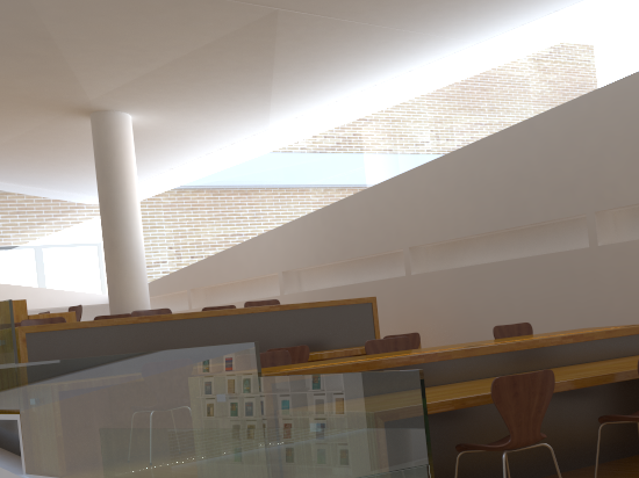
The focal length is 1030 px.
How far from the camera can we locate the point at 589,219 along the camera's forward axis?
7.99m

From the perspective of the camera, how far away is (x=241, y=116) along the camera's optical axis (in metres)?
11.0

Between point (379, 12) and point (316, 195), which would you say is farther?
point (316, 195)

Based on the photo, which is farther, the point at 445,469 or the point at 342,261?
the point at 342,261

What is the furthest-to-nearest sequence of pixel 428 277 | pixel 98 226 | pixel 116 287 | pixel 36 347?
pixel 98 226 > pixel 116 287 > pixel 428 277 > pixel 36 347

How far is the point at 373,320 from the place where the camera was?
8904 millimetres

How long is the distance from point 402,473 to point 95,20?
5197 millimetres

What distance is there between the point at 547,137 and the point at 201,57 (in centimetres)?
301

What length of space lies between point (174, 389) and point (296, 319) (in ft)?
10.0

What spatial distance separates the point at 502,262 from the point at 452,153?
3.69 feet

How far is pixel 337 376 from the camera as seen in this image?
442 centimetres

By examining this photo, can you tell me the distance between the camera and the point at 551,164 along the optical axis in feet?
27.2

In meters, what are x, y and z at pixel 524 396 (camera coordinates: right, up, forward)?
(0.89, -0.68, 4.46)

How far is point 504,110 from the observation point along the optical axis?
29.0 feet

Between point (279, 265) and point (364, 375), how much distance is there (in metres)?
7.29

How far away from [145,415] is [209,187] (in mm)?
7498

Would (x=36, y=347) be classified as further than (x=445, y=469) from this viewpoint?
Yes

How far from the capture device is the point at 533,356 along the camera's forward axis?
5.96 metres

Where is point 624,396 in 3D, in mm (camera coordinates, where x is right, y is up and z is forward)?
(1864, -964, 6296)

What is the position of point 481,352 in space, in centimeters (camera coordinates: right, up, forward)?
(90, -63, 572)

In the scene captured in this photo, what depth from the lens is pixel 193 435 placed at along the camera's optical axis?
5330 millimetres

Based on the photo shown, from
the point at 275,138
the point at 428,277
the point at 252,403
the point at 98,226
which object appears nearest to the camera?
the point at 252,403

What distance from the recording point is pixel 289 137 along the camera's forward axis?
11496 mm
